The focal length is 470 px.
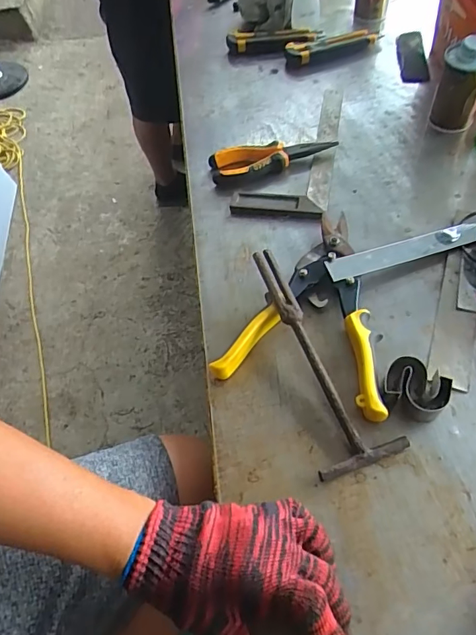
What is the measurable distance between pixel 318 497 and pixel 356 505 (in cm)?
3.0

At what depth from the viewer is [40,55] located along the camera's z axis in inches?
89.72

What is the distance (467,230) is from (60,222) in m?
1.477

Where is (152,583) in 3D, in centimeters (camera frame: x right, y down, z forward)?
(-5.8, 17.9, 31.8)

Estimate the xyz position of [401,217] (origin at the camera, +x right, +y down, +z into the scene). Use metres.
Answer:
(0.187, -0.114, 0.539)

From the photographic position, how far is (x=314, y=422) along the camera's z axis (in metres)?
0.418

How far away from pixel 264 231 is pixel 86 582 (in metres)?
0.385

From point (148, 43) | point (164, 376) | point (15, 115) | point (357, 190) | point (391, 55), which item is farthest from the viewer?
point (15, 115)

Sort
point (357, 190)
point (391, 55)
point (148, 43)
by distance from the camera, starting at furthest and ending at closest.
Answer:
point (148, 43) → point (391, 55) → point (357, 190)

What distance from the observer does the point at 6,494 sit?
29.3cm

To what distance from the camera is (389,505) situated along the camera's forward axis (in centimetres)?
37.5

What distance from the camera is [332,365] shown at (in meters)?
0.445

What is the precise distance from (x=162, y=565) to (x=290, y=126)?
0.553 metres

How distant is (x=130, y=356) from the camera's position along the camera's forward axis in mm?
1347

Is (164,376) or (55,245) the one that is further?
(55,245)

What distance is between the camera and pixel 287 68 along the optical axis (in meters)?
0.725

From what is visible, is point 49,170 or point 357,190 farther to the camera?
point 49,170

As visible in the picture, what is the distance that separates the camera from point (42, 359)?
4.522 feet

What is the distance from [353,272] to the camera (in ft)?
1.567

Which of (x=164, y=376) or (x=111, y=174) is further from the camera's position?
(x=111, y=174)

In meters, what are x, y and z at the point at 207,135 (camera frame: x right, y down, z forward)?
(-0.044, -0.259, 0.675)

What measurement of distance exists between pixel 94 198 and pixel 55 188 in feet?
0.545

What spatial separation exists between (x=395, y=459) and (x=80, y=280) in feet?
4.320
